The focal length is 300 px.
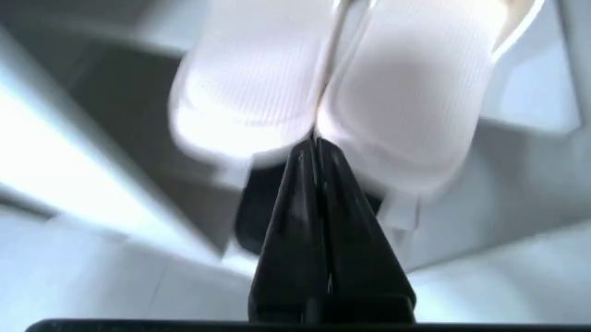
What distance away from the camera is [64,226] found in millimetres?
736

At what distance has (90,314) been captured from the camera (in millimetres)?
640

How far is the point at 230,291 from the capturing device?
0.645m

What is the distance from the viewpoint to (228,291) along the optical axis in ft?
2.118

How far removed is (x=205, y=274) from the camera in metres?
0.660
